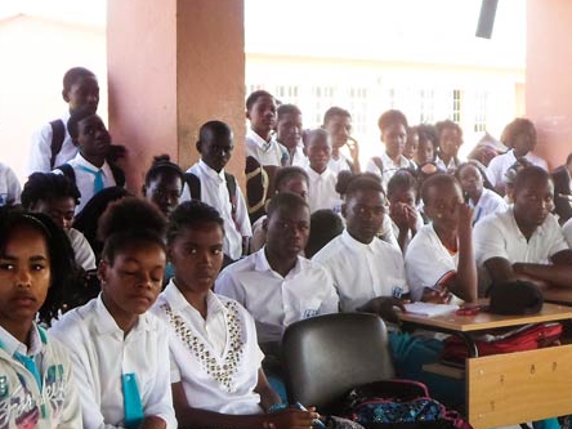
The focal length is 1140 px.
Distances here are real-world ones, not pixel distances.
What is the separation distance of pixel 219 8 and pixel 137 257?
4.15 metres

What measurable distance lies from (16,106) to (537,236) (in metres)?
13.3

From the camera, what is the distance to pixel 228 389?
11.0ft

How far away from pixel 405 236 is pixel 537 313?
1.71 m

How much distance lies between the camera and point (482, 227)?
5157 mm

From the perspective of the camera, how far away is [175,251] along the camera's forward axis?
347 cm

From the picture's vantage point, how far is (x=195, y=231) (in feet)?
11.3

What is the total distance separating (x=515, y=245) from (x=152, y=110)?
2.61 metres

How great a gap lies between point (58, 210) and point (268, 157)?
8.92 ft

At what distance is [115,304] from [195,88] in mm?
3895

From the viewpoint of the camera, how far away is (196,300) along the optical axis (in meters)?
3.44

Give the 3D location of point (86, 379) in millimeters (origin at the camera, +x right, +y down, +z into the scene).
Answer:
(-505, 423, 2979)

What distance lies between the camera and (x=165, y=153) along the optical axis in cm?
684

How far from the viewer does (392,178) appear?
6290 millimetres

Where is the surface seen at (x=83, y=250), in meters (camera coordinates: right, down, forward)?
(-0.80, 0.15, 4.67)

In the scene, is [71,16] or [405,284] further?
[71,16]

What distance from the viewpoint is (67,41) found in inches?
673

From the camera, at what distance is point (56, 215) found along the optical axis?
15.1 feet

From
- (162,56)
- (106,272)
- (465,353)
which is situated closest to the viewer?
(106,272)

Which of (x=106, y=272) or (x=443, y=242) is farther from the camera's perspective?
(x=443, y=242)

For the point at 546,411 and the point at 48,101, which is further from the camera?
the point at 48,101

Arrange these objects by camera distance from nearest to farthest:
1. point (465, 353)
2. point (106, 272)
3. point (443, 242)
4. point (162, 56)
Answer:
point (106, 272) → point (465, 353) → point (443, 242) → point (162, 56)

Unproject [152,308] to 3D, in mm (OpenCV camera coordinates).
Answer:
(-384, 275, 3381)
